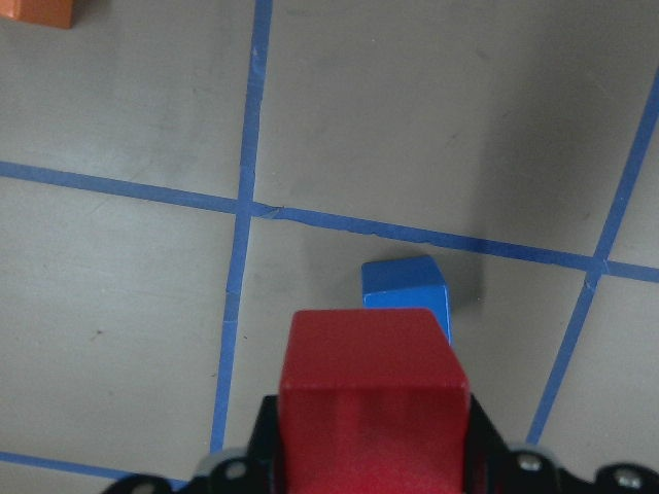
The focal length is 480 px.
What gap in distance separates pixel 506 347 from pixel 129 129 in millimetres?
293

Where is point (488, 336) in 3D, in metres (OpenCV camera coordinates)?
(0.108, 0.065, 0.336)

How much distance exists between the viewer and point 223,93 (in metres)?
0.289

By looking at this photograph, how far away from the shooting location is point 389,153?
298 millimetres

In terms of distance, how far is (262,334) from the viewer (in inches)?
13.41

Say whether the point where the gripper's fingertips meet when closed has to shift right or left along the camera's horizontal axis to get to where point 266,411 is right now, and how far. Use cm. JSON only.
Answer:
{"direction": "left", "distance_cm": 3.1}

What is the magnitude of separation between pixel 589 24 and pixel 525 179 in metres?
0.094

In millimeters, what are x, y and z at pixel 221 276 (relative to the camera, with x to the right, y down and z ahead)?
(-78, 22, 327)

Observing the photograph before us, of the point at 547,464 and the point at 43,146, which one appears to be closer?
the point at 547,464

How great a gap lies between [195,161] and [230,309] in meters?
0.105

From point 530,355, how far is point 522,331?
0.021 m

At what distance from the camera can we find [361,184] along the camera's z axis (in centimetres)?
30.5

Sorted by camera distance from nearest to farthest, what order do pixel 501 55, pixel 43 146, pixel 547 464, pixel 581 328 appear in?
pixel 547 464
pixel 501 55
pixel 43 146
pixel 581 328

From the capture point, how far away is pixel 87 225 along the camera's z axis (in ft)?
1.044

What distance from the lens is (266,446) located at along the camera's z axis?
4.82 inches

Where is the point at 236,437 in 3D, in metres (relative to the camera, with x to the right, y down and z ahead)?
(-0.077, 0.151, 0.370)

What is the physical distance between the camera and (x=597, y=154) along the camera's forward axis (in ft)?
0.968

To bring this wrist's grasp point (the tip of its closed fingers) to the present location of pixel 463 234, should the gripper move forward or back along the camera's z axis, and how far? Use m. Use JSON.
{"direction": "forward", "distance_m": 0.154}

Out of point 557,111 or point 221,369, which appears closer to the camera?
point 557,111

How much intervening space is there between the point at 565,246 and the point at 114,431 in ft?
1.181

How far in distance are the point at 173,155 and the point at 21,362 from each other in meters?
0.202

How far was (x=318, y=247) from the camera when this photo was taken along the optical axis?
1.046 feet

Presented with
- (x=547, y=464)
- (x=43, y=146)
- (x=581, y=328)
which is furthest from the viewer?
(x=581, y=328)

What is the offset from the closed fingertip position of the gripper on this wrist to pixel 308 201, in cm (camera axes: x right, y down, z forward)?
(-2.9, -8.8, 14.9)

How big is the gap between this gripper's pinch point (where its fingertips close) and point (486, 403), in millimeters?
228

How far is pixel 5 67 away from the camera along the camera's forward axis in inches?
11.33
